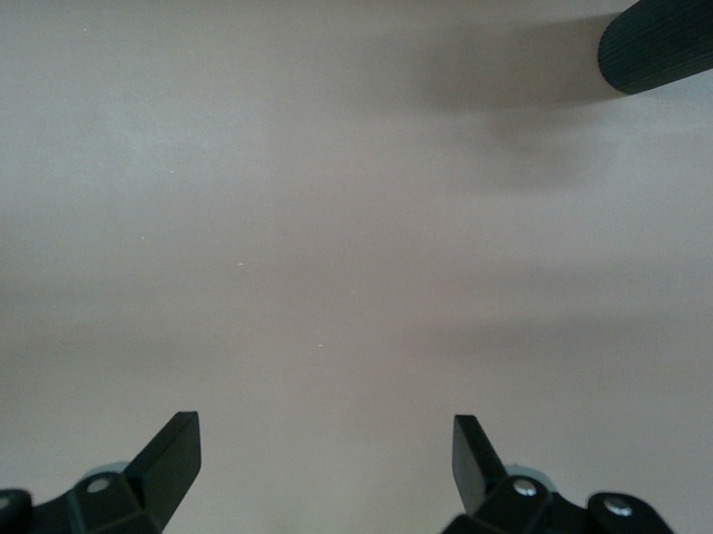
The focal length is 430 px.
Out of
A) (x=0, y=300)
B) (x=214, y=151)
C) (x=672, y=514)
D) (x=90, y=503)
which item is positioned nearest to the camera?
(x=90, y=503)

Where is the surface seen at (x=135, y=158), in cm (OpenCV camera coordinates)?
(-28.4, -14.0, 54.2)

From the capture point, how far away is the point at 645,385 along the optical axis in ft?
1.943

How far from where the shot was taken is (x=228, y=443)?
61.8cm

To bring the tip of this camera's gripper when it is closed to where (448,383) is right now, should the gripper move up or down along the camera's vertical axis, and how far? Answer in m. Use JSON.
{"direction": "down", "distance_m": 0.099}

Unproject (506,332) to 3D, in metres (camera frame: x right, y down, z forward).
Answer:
(0.198, 0.086, 0.580)

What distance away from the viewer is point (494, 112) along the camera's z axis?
1.725ft

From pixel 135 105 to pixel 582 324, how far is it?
642 mm

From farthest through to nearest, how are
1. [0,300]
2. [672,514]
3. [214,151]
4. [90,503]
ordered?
[672,514], [0,300], [214,151], [90,503]

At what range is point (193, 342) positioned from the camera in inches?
23.17

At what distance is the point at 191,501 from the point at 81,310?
32.1cm

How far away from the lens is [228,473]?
62.8 cm

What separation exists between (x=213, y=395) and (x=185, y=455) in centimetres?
50.2

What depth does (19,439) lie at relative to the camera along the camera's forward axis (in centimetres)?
62.0

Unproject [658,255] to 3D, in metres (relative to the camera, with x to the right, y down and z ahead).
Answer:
(0.391, -0.018, 0.557)

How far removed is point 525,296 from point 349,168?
28.5cm

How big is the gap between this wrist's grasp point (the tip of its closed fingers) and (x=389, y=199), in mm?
414

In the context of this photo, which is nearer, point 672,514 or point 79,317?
point 79,317

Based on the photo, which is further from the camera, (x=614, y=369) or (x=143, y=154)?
(x=614, y=369)

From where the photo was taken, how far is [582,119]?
0.525 meters

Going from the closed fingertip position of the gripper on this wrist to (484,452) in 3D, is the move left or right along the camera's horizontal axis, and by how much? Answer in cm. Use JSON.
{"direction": "right", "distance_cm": 4.6}

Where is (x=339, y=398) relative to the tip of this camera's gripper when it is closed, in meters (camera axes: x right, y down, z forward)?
(-0.017, 0.122, 0.438)

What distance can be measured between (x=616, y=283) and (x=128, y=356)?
2.193 ft

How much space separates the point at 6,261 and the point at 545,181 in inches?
28.09

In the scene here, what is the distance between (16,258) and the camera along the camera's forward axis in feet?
1.867

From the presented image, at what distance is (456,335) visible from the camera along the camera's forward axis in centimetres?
58.2
